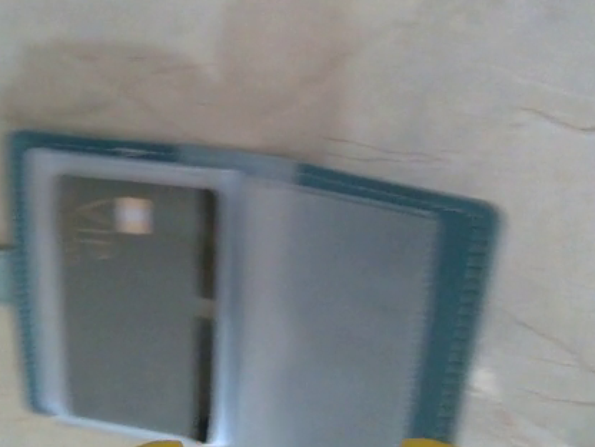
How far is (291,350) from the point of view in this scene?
0.169m

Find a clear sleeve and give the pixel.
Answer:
(331, 343)

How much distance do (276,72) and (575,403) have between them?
0.442 ft

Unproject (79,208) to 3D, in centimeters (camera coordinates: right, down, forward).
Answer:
(-6.7, -0.5, 17.0)

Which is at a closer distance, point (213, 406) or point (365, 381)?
point (365, 381)

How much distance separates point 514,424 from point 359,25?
0.130m

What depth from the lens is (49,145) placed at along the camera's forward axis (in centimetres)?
17.5

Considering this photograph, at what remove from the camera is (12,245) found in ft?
0.625

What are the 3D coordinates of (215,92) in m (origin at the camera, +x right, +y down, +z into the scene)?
(-0.024, -0.039, 0.168)

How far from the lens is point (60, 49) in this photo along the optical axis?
0.568 ft

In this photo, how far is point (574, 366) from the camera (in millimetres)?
169

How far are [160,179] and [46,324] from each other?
6.7 cm

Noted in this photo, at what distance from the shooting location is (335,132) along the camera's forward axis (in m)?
0.165

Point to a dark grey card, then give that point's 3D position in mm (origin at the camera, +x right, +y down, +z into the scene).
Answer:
[132,327], at (-53, 33, 176)

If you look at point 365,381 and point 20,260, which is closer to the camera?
point 365,381

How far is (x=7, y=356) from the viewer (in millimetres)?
203

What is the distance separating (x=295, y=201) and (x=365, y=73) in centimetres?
4.0

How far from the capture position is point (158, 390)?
179 millimetres
